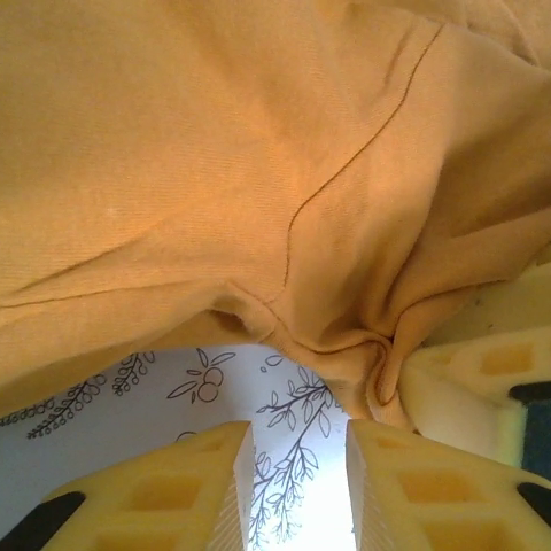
how far r the fingers from the orange cloth @ (x=300, y=177)
[inches] Tell me briefly. Answer: 2.3 inches from the fingertips.
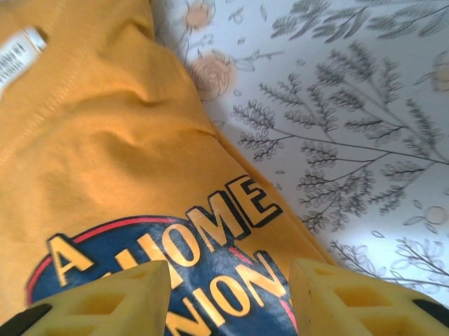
how far r the fingers from the t-shirt @ (x=121, y=178)
[inches] Tell me briefly. Answer: 2.9 inches from the fingertips.
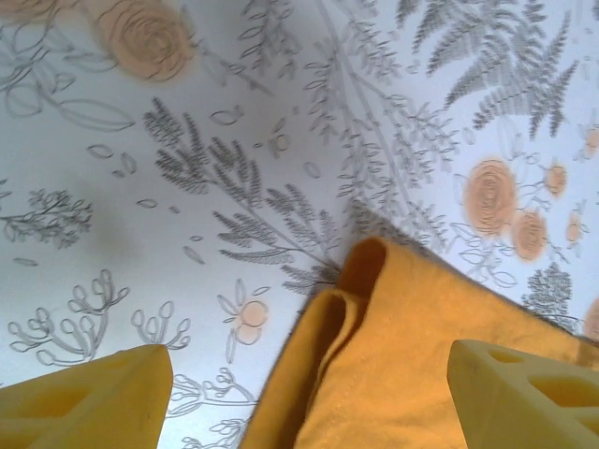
how far r the fingers from the cloth @ (x=358, y=381)
[inches] Tell me briefly. Answer: 2.7 inches from the fingertips.
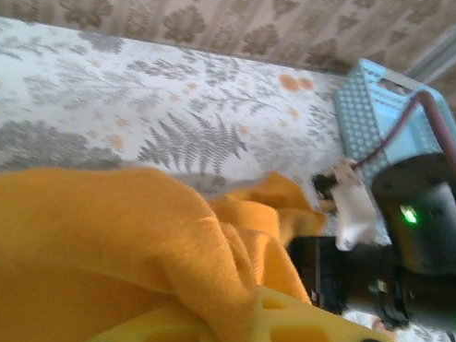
how far r the fingers from the cloth @ (x=141, y=226)
[inches] Tell me briefly. Answer: 1.3 inches from the fingertips.
